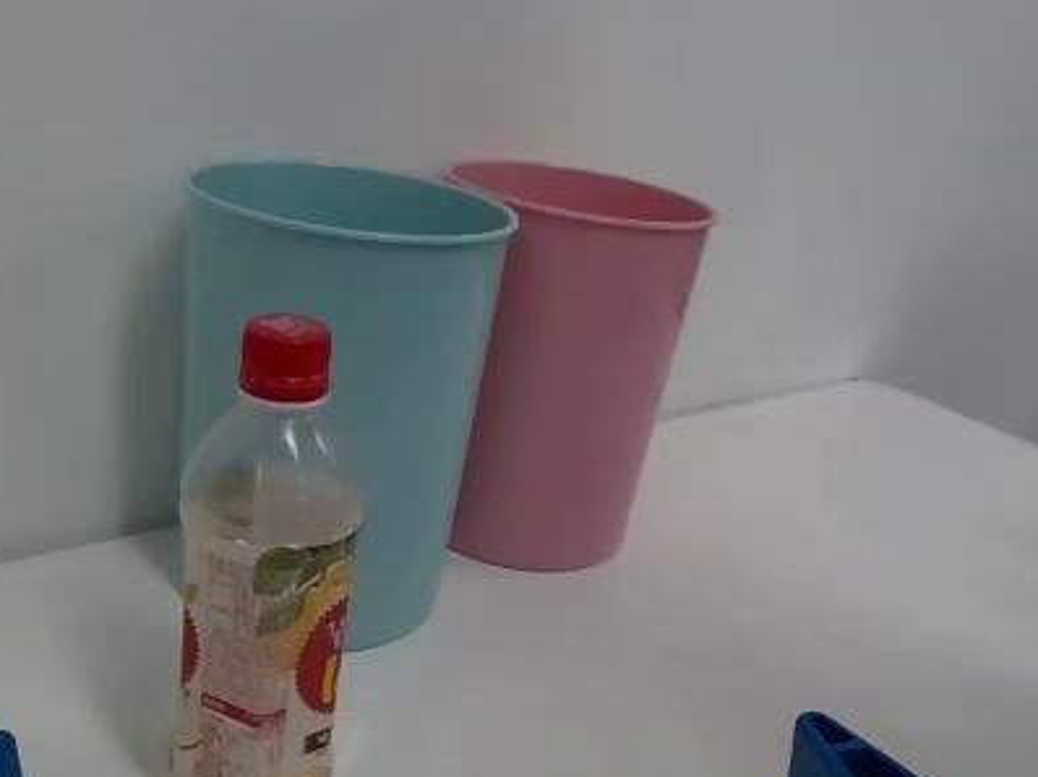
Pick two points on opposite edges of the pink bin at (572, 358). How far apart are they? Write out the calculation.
Actual size ≈ 26.7 cm
Opposite edges: (580, 170), (580, 569)
Apparent size = 569 − 170 = 399 px
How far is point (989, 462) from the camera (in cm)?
92.0
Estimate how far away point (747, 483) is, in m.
0.80
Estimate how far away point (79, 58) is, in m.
0.49
